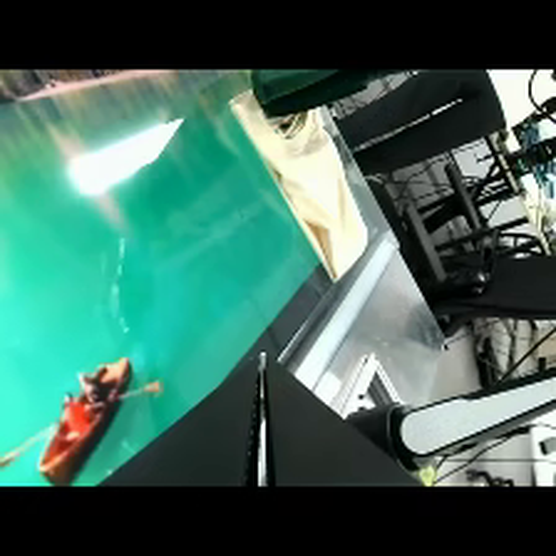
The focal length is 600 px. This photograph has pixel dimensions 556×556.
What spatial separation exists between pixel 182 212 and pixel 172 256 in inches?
2.66

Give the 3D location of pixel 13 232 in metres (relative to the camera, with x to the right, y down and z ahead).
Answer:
(-0.218, -0.049, 0.529)

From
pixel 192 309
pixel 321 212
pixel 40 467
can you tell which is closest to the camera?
pixel 40 467

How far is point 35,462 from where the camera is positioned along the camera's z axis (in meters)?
0.48

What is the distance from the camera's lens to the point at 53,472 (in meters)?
0.49

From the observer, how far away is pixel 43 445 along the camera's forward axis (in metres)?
0.49

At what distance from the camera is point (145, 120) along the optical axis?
28.14 inches

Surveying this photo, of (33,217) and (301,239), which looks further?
(301,239)

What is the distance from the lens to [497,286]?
1720mm

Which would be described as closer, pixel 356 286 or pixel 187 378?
pixel 187 378

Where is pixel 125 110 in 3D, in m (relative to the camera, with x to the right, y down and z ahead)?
(-0.156, -0.206, 0.694)

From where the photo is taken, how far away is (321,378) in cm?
85.0

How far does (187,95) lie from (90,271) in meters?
0.33

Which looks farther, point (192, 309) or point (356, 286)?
point (356, 286)

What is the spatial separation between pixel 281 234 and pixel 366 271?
242 millimetres

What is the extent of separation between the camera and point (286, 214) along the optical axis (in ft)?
2.96

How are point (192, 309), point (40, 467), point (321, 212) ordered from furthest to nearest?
point (321, 212) > point (192, 309) > point (40, 467)

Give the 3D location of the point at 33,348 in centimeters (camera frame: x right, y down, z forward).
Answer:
(-19.3, 5.3, 51.1)

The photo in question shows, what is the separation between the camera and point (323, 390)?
0.85 meters

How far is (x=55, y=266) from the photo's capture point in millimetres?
553

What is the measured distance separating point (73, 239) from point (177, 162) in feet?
0.69

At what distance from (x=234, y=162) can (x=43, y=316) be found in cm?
40.1

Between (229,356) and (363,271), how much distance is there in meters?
0.42
